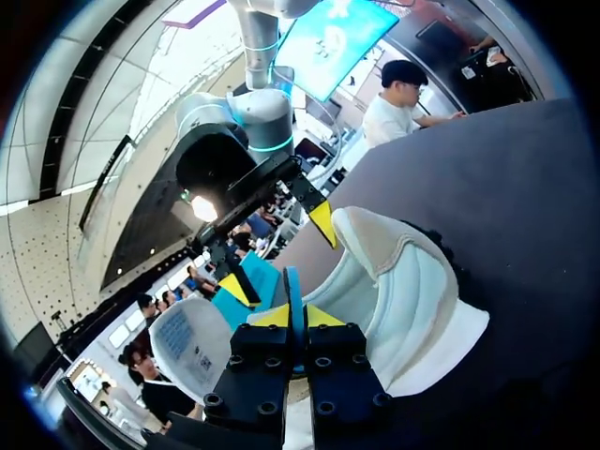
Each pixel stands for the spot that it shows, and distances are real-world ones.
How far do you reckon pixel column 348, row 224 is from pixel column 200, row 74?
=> About 21.0 feet, straight-line.
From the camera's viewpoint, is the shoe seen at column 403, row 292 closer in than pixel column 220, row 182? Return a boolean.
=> True
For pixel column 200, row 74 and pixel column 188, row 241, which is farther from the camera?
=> Pixel column 188, row 241 is further.
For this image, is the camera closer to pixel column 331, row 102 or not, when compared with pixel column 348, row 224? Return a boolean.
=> False
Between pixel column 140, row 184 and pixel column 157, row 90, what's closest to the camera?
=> Looks like pixel column 157, row 90.
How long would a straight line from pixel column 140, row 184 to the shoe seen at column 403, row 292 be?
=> Best guess: 23.3 feet.
